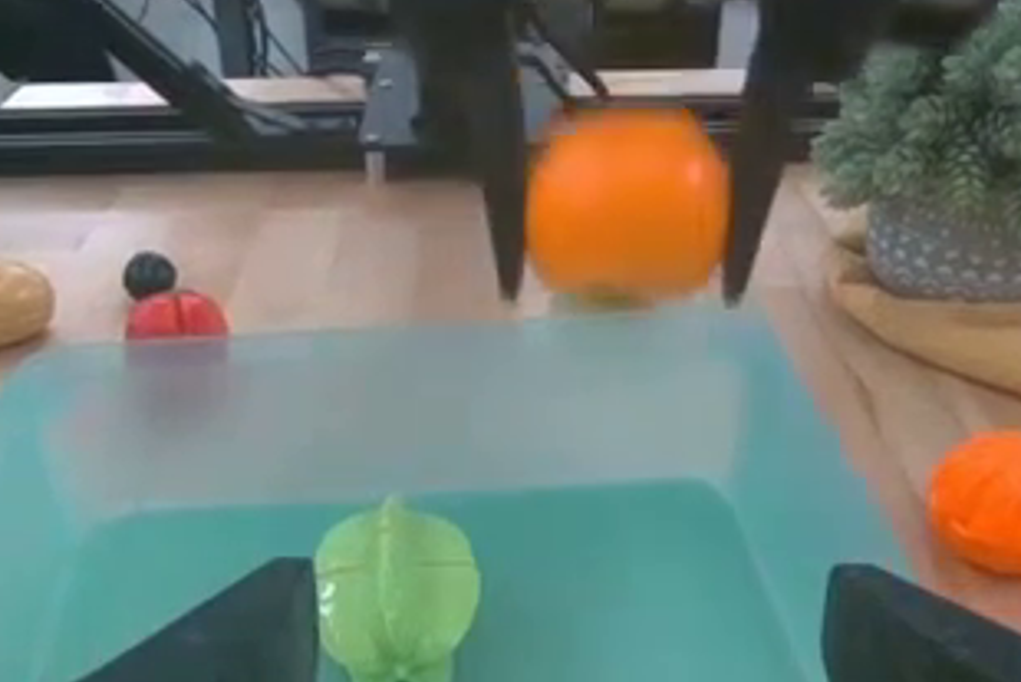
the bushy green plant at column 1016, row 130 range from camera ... 40.1 cm
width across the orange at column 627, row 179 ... 4.8 cm
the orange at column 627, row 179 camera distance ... 25.9 cm
